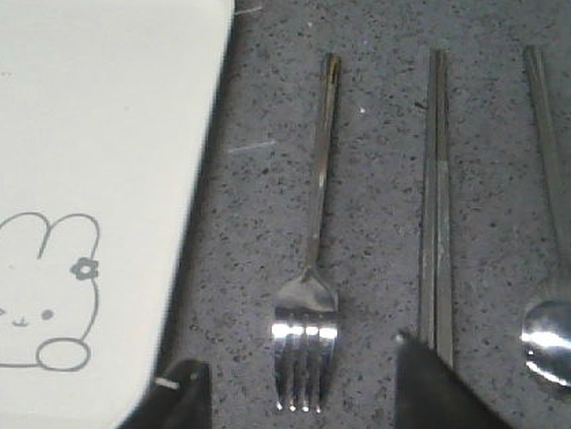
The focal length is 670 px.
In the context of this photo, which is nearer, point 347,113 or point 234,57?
point 347,113

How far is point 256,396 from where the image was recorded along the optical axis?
24.9 cm

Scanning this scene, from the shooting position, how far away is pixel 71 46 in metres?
0.36

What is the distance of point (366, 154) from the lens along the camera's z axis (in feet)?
1.02

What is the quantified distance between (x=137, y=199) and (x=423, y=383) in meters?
0.22

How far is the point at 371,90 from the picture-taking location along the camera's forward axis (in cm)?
33.4

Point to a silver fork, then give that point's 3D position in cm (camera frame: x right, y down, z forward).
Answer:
(314,278), at (1.2, 2.6, 27.2)

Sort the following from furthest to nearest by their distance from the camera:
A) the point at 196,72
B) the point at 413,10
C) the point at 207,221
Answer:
the point at 413,10 > the point at 196,72 > the point at 207,221

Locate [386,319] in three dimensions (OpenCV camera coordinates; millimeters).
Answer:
(40, 41, 263)

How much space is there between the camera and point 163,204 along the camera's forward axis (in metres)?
0.30

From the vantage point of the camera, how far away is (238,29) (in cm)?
36.4

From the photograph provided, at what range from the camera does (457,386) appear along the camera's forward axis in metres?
0.10

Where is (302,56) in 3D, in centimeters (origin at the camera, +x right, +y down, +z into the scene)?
(0.9, -8.2, 35.0)

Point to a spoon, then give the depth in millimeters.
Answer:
(564, 307), 262 millimeters

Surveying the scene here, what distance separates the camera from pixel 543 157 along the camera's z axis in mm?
304

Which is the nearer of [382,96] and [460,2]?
[382,96]

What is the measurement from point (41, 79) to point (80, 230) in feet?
0.33

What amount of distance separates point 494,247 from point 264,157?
0.363 ft

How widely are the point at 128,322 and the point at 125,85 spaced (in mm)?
133
